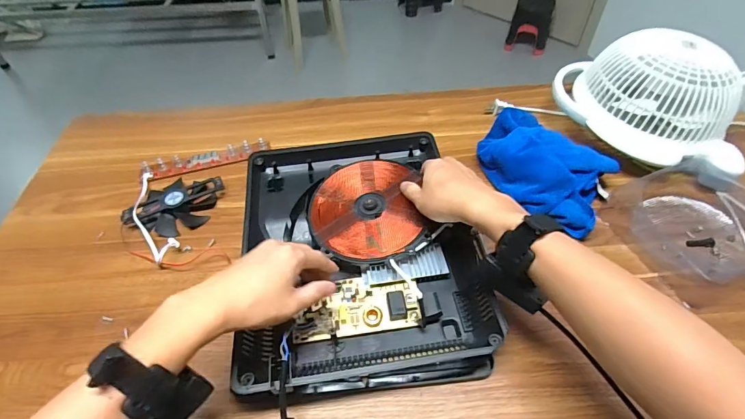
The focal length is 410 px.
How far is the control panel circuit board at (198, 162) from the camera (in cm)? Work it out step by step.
Opposite edges: (140, 173), (270, 146)
True size ≈ 21.3 cm
Size in the image = √((270 - 140)² + (173 - 146)²) = 133 px
Depth = focal length · true size / size in the image = 410 · 21.3 / 133 = 65.7 cm
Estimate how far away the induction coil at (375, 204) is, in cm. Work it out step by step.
Opposite edges: (308, 223), (428, 223)
True size ≈ 15.2 cm
Size in the image = 428 - 308 = 120 px
Depth = focal length · true size / size in the image = 410 · 15.2 / 120 = 51.9 cm
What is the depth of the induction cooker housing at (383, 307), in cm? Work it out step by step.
Opposite edges: (234, 335), (506, 333)
True size ≈ 34.2 cm
Size in the image = √((506 - 234)² + (335 - 333)²) = 272 px
Depth = focal length · true size / size in the image = 410 · 34.2 / 272 = 51.6 cm
